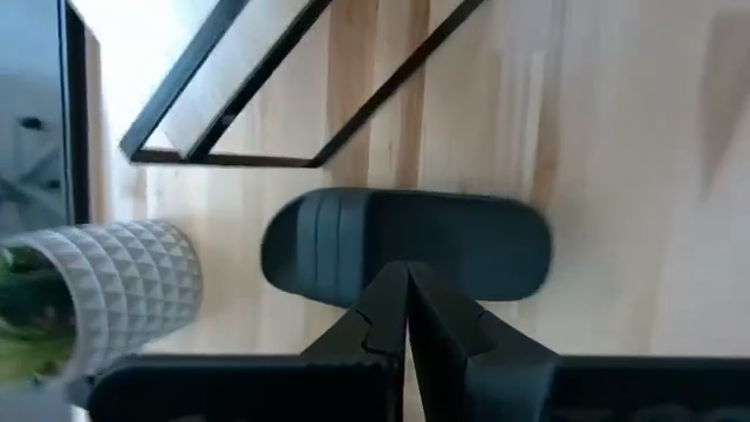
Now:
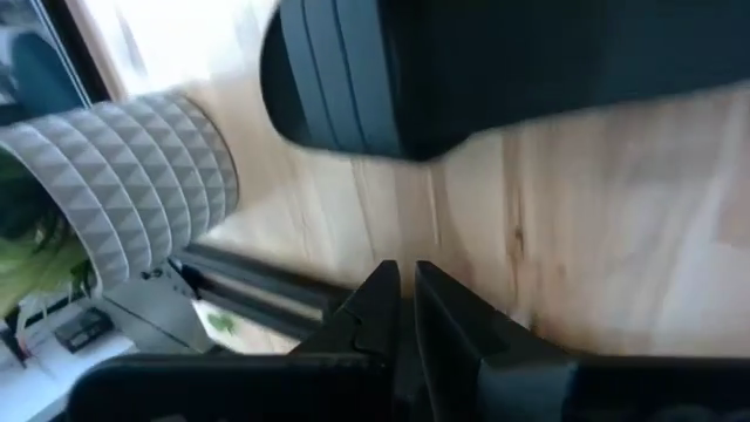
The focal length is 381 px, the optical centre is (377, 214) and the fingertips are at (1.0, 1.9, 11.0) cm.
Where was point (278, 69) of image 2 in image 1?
[281, 233]
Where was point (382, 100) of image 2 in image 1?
[355, 270]
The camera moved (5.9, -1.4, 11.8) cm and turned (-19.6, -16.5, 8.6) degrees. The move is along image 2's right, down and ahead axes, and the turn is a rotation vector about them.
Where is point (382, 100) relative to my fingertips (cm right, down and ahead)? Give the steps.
Same point in image 1: (355, 270)
Lens distortion: small
Without the rotation = (355, 270) rotated by (19.6, 16.5, -8.6) degrees = (466, 132)
Disparity in x = 466 - 382 = 84 px
Pixels from centre = 466 - 377 = 89 px
Depth = (focal length × move right - pixels from centre × move ahead) / disparity = (381 × 5.9 - 89 × 11.8) / 84 = (2247.9 - 1050.2) / 84 = 1197.7 / 84 = 14.3 cm
Right of the camera = (x - centre x) × depth / focal length = (382 - 377) × 14.3 / 381 = 0.2 cm
Down from the camera = (y - centre y) × depth / focal length = (100 - 214) × 14.3 / 381 = -4.3 cm
From the fingertips = (right, down, depth) - fingertips = (0.2, -4.3, 14.3) - (1.0, 1.9, 11.0) = (-0.8, -6.2, 3.3) cm
Between the fingers? no
